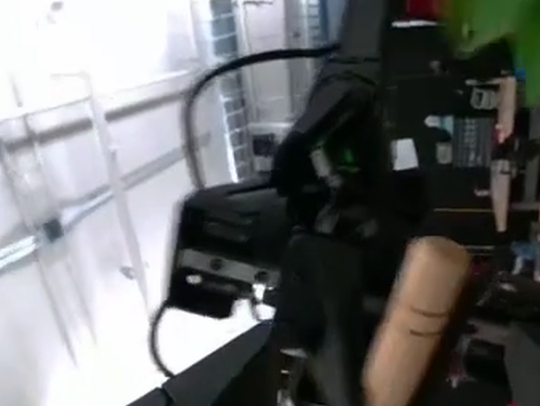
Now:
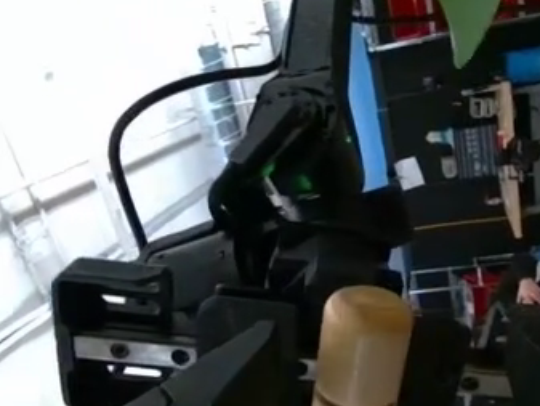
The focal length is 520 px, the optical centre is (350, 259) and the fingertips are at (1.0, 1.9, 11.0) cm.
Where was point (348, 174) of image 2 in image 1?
[383, 154]
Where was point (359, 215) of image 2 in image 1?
[390, 190]
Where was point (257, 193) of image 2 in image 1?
[309, 160]
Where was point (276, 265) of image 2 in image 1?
[340, 219]
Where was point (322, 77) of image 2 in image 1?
[372, 68]
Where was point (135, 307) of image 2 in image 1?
[228, 233]
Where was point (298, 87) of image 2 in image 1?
[352, 73]
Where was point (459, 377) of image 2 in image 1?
[466, 323]
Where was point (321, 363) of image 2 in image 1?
[402, 281]
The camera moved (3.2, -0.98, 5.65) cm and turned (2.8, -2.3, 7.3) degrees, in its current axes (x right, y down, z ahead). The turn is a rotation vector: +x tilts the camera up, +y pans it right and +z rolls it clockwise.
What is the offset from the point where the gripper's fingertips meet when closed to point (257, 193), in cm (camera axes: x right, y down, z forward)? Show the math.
In image 1: (309, 160)
Lens distortion: small
Without the rotation = (309, 160) rotated by (-2.8, 2.3, -7.3) degrees = (320, 191)
Parallax in x = 320 - 257 = 63 px
Pixels from centre = 320 - 350 = -30 px
Depth = (focal length * move right - pixels from centre * move ahead) / parallax = (520 * 3.2 - (-30) * 5.65) / 63 = (1664 - (-169.5)) / 63 = 1833.5 / 63 = 29.1 cm
Right of the camera = (x - centre x) * depth / focal length = (257 - 350) * 29.1 / 520 = -5.2 cm
Down from the camera = (y - centre y) * depth / focal length = (193 - 259) * 29.1 / 520 = -3.7 cm
From the fingertips = (right, down, depth) - fingertips = (-5.2, -3.7, 29.1) - (1.0, 1.9, 11.0) = (-6.2, -5.6, 18.1) cm
Is that point where the fingertips would close? no
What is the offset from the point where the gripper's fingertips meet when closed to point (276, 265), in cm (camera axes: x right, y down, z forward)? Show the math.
In image 1: (340, 219)
Lens distortion: small
Without the rotation = (340, 219) rotated by (-2.8, 2.3, -7.3) degrees = (357, 245)
Parallax in x = 357 - 276 = 81 px
Pixels from centre = 357 - 350 = 7 px
Depth = (focal length * move right - pixels from centre * move ahead) / parallax = (520 * 3.2 - 7 * 5.65) / 81 = (1664 - 39.55) / 81 = 1624.45 / 81 = 20.1 cm
Right of the camera = (x - centre x) * depth / focal length = (276 - 350) * 20.1 / 520 = -2.9 cm
Down from the camera = (y - centre y) * depth / focal length = (265 - 259) * 20.1 / 520 = 0.2 cm
From the fingertips = (right, down, depth) - fingertips = (-2.9, 0.2, 20.1) - (1.0, 1.9, 11.0) = (-3.9, -1.7, 9.1) cm
Is that point where the fingertips would close? no
